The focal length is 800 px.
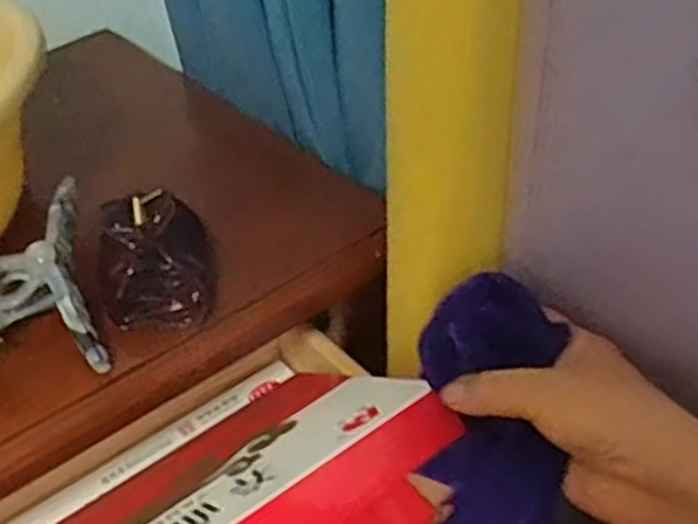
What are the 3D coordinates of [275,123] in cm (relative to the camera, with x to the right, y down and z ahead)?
(-5.5, -10.2, 59.1)

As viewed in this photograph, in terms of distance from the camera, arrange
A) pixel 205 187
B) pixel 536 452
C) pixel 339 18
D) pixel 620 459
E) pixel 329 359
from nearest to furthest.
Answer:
1. pixel 620 459
2. pixel 536 452
3. pixel 339 18
4. pixel 329 359
5. pixel 205 187

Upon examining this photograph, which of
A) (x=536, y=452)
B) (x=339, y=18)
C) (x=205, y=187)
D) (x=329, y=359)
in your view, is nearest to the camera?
(x=536, y=452)

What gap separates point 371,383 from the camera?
1.489ft

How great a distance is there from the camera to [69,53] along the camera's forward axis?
2.310 ft

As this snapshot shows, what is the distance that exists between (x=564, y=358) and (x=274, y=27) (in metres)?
0.271

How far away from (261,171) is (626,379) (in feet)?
1.000

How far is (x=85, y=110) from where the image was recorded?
2.168 ft

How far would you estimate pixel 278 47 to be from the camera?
1.711 feet

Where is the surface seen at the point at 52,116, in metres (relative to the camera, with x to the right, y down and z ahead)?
(-0.253, -0.125, 0.657)

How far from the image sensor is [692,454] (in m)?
0.349

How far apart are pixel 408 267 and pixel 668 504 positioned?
166mm

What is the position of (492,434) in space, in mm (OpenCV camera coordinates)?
(69, 85, 402)

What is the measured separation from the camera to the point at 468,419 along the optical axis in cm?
40.3

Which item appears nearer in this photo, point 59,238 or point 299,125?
point 59,238

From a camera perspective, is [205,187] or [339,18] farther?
[205,187]

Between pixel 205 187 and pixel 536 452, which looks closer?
pixel 536 452

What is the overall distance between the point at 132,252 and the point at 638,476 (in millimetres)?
261

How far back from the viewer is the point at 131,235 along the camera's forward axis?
0.418 metres

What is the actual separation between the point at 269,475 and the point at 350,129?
23.5 centimetres

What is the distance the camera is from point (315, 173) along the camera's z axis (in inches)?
22.32

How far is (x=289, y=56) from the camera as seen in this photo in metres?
0.520

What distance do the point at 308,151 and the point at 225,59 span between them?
0.323 ft
